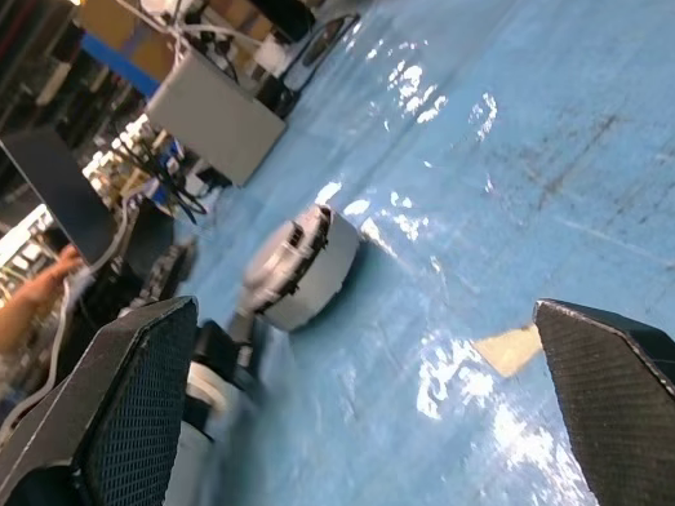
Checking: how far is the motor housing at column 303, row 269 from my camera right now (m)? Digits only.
0.312
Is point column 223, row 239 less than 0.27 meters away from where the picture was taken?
no
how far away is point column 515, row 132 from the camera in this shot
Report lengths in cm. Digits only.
28.9
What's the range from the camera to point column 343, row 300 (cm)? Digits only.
32.3
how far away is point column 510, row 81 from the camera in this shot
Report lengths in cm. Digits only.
32.4
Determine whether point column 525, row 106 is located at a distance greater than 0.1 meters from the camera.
yes
